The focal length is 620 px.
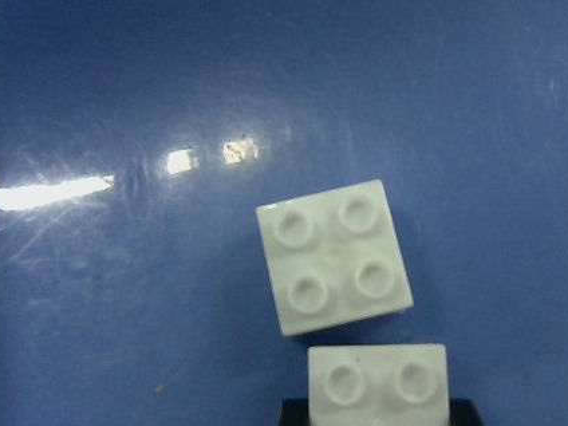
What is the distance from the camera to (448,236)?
0.545ft

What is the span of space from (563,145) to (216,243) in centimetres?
10.1

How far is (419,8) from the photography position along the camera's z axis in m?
0.183

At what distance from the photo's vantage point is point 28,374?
0.167 meters

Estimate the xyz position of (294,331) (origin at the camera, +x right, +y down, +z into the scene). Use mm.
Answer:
(2, 27, 144)

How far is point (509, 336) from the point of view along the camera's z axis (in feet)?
0.519

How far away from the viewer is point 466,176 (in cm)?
17.0

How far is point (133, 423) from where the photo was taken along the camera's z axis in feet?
0.531

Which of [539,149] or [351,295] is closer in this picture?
[351,295]

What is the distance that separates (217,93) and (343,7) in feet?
0.151

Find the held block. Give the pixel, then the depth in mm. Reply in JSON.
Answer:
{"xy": [378, 419], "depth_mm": 140}

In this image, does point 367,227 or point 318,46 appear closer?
point 367,227

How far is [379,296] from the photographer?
0.143 m

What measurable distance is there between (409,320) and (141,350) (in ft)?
0.232

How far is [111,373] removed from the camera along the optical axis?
0.543 feet

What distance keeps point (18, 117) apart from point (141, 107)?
0.036m

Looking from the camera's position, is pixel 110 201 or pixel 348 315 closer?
pixel 348 315

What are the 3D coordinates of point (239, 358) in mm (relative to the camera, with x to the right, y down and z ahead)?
(-12, 38, 164)
